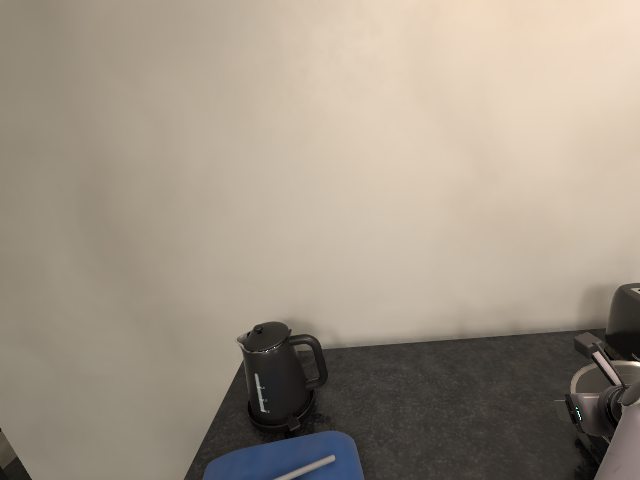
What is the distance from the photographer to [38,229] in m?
0.98

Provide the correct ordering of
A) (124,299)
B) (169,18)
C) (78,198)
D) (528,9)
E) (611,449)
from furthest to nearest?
1. (124,299)
2. (78,198)
3. (169,18)
4. (528,9)
5. (611,449)

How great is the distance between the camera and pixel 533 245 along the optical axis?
838mm

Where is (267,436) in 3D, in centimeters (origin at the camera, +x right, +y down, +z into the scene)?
(-12.6, 47.1, 71.6)

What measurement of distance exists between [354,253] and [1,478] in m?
2.11

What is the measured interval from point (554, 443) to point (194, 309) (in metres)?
1.00

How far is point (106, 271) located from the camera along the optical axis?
100.1 cm

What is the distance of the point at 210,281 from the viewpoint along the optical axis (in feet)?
3.20

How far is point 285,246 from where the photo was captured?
0.91m

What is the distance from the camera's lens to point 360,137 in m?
0.80

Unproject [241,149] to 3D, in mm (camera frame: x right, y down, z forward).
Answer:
(-219, -253, 835)

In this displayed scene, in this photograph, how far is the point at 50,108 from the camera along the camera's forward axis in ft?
2.79

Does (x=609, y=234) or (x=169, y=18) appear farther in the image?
(x=609, y=234)

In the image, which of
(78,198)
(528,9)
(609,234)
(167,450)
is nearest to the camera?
(528,9)

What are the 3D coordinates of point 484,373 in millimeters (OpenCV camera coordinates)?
(435, 353, 790)

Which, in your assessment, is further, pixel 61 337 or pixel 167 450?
pixel 167 450

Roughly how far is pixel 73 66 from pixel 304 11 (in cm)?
64.2

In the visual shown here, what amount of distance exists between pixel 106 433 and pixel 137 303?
0.68 metres

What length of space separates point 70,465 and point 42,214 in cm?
117.0

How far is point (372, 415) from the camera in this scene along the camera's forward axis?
2.376 feet

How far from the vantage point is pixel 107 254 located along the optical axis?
3.216 ft

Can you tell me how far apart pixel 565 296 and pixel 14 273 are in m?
1.79

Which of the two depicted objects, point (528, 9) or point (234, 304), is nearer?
point (528, 9)
